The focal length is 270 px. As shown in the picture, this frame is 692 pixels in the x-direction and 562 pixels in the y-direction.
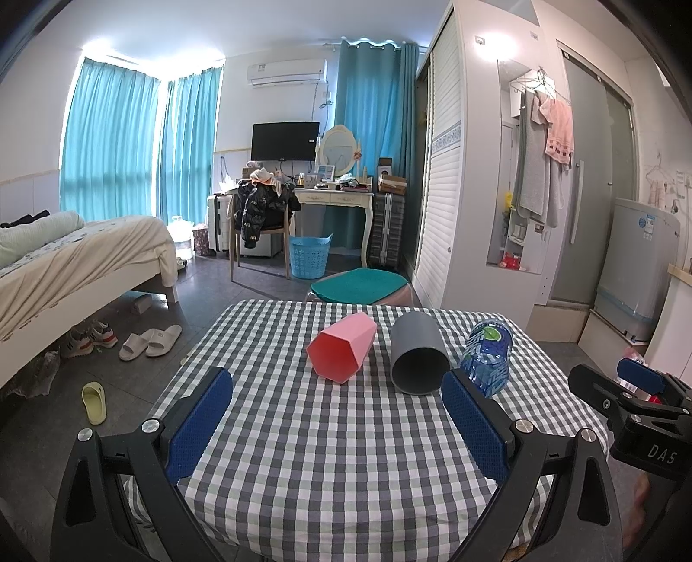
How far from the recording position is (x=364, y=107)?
2294 mm

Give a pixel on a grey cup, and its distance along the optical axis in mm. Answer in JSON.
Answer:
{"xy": [418, 360], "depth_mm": 345}

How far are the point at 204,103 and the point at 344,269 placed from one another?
2.887 meters

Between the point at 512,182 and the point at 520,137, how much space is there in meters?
0.262

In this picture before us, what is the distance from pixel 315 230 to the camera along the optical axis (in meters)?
2.797

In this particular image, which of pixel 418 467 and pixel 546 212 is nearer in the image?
pixel 418 467

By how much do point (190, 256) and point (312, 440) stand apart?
113.65 inches

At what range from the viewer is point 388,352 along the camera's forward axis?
38.6 cm

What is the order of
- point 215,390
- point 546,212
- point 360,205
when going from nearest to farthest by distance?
point 215,390 < point 546,212 < point 360,205

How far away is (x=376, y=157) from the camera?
248.9 cm

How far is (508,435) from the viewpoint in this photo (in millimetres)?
60

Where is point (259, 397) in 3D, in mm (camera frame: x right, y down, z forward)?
(-88, 116, 281)

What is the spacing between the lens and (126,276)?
3.659 feet

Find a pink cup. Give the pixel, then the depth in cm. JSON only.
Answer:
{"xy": [342, 348], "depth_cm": 30.2}

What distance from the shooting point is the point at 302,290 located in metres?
1.961

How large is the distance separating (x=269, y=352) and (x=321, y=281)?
427 millimetres

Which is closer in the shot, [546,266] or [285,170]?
[546,266]

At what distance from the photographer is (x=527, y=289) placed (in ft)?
4.069

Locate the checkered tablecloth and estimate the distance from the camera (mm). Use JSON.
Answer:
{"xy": [329, 467], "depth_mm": 205}

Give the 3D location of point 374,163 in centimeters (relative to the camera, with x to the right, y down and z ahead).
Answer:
(39.7, -137.7, 251.0)
